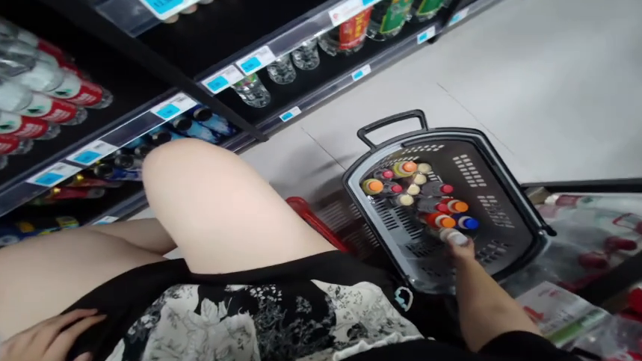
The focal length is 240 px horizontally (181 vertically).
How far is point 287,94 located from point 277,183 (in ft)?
1.423

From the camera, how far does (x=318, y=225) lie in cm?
76.6

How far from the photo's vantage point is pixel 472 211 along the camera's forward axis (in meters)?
0.707

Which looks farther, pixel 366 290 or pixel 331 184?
pixel 331 184

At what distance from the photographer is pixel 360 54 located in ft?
2.692

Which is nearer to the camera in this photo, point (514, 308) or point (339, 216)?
point (514, 308)

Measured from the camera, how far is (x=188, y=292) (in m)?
0.314

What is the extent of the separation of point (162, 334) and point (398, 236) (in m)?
0.764

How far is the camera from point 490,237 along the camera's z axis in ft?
2.207

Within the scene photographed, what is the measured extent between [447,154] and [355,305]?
57.3 cm

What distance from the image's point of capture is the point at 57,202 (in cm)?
81.3

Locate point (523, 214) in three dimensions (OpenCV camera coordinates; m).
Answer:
(0.489, 0.109, 0.545)

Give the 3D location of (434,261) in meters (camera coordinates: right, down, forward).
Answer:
(0.338, 0.320, 0.683)

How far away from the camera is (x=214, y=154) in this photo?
327mm

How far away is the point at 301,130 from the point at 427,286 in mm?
785

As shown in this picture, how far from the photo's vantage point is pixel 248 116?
83.6cm

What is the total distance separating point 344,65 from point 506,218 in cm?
81.8

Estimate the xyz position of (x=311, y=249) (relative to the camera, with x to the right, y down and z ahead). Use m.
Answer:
(-0.012, 0.133, 0.346)

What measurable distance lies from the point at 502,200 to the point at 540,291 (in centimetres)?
27.2

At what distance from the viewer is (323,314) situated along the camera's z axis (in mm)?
263
